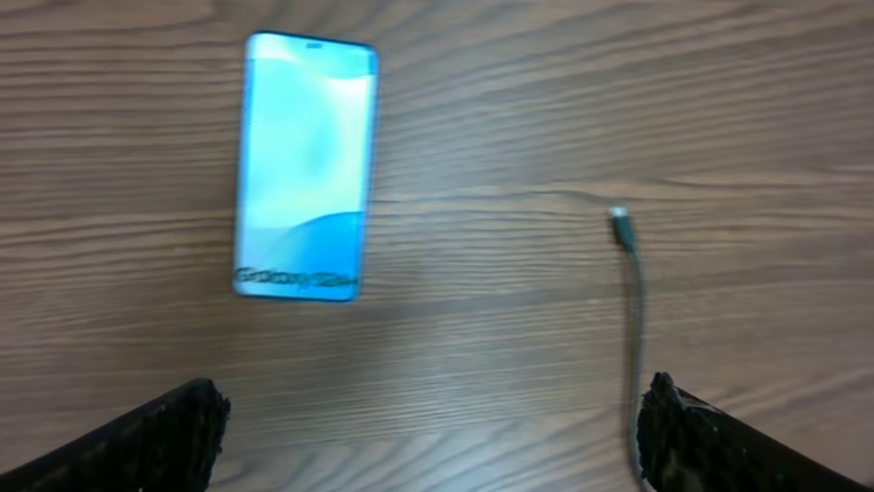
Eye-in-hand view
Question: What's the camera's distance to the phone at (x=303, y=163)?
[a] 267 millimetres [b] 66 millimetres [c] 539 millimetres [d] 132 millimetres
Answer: a

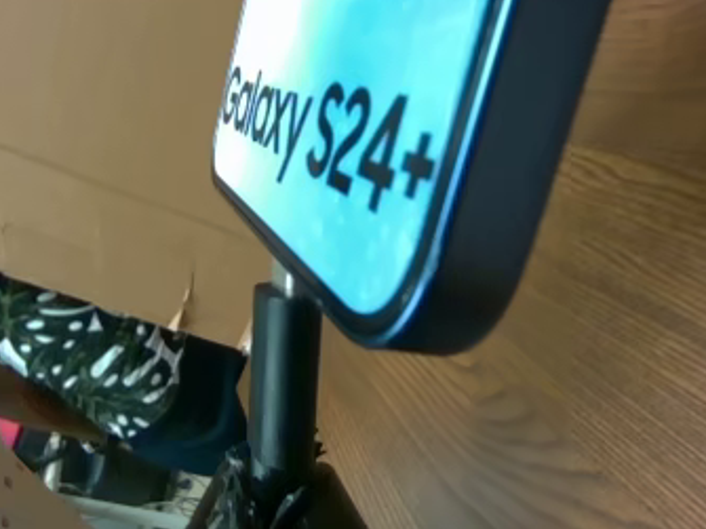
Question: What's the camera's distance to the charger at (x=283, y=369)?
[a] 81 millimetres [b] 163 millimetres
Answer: a

